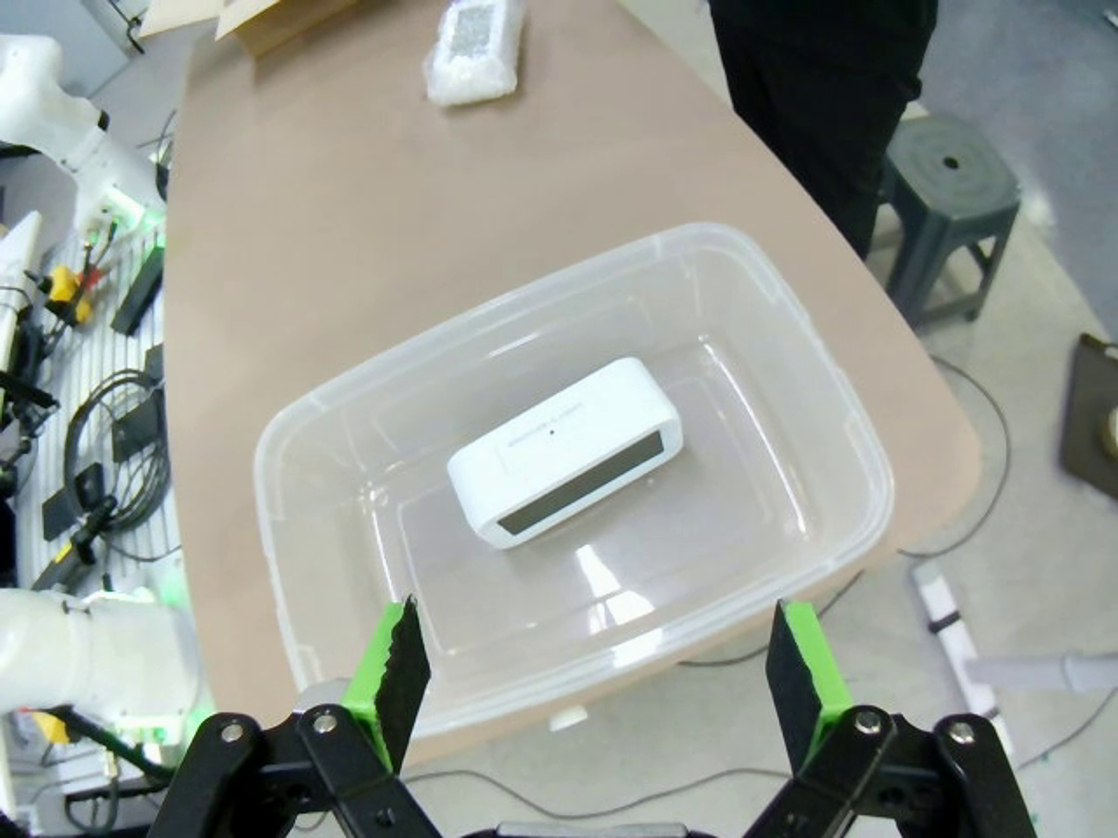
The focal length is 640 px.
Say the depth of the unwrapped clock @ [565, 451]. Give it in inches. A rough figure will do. 14
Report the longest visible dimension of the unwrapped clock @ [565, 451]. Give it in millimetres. 132
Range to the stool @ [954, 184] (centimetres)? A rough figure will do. 97
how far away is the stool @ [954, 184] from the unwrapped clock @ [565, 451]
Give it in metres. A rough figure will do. 1.08
